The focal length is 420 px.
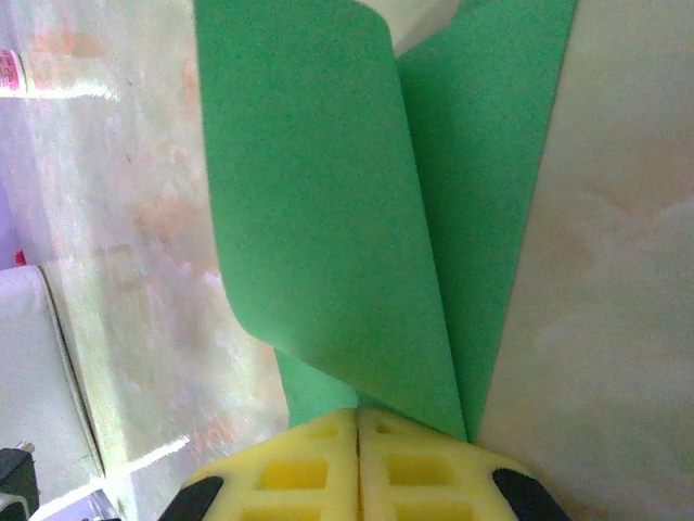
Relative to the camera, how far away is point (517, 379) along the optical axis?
0.215ft

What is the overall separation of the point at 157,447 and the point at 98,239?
0.410 ft

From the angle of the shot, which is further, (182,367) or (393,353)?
(182,367)

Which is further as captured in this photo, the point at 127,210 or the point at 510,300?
the point at 127,210

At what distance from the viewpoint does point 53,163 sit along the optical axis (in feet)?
0.906

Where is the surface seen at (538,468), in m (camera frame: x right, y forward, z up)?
(0.030, 0.066, -0.033)

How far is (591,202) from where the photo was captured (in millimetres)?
52

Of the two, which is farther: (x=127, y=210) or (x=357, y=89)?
(x=127, y=210)

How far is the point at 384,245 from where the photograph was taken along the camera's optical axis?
0.213ft

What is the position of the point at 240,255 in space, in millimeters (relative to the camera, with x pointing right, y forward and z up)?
(-18, 68, 1)

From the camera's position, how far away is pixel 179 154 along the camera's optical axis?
134mm

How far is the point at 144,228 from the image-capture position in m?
0.174

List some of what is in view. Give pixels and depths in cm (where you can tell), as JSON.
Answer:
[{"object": "bottle", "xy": [11, 74]}, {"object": "paper", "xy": [325, 195], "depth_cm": 6.3}]

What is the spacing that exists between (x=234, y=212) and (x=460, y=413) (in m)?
0.051

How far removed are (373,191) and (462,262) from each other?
0.019 meters

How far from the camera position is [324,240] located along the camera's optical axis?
6.5 centimetres

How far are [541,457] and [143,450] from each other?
11.23 inches

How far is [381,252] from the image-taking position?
2.57 inches
